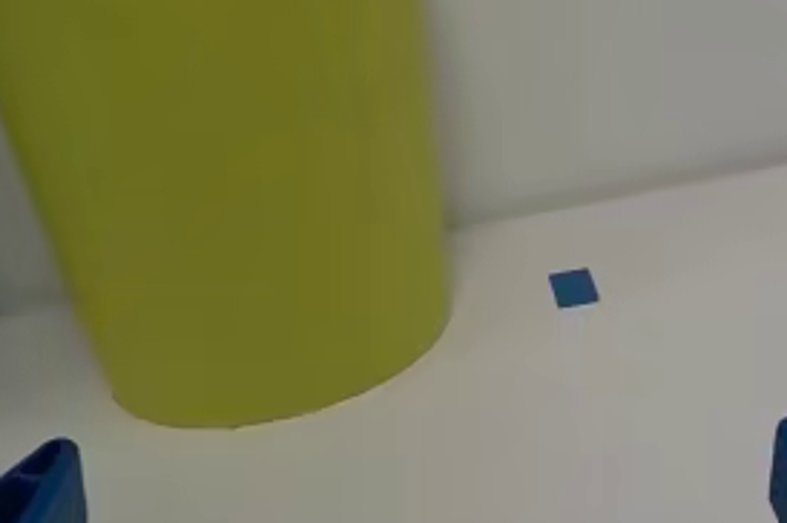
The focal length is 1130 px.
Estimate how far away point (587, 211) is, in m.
0.616
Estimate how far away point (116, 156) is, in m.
0.415
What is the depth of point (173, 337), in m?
0.442
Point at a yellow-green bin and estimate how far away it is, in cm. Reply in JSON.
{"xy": [219, 90], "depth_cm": 40.6}
